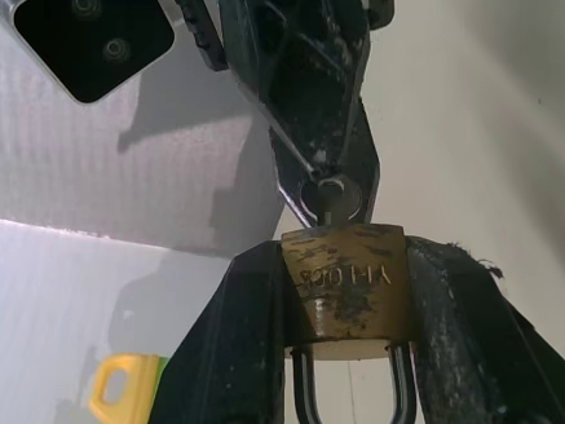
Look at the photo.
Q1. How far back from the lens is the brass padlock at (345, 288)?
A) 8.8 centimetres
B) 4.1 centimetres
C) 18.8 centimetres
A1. A

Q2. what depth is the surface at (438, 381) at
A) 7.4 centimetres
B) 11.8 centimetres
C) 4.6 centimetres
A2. A

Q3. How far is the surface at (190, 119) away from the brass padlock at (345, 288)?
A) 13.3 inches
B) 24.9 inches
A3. B

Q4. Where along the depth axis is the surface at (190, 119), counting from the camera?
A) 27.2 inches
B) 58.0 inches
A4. A

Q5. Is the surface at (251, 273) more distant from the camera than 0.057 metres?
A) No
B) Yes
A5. B

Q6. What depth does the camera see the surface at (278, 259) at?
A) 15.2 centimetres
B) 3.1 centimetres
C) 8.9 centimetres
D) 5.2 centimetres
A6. C

